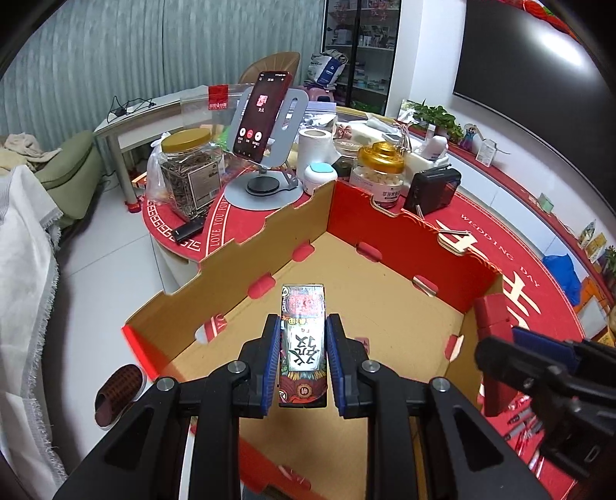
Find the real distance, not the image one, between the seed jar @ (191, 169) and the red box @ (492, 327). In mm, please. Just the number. 484
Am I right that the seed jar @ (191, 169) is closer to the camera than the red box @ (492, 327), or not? no
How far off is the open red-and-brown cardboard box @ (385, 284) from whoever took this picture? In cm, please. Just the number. 29
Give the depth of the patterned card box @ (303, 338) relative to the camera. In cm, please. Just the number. 11
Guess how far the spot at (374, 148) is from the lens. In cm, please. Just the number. 37
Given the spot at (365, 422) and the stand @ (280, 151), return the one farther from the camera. stand @ (280, 151)
